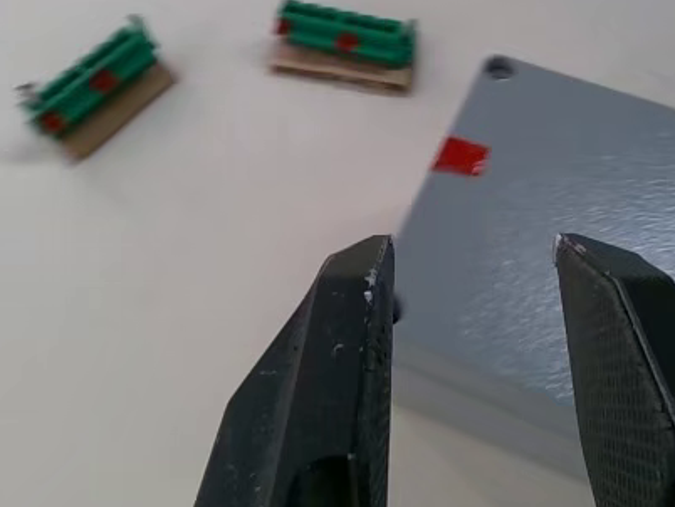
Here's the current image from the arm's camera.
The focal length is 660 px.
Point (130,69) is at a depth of 23 centimeters.
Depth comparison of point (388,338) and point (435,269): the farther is point (435,269).
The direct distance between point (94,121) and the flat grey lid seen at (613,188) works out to 17 centimeters.
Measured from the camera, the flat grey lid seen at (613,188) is 14 centimeters away.
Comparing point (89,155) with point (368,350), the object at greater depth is point (89,155).
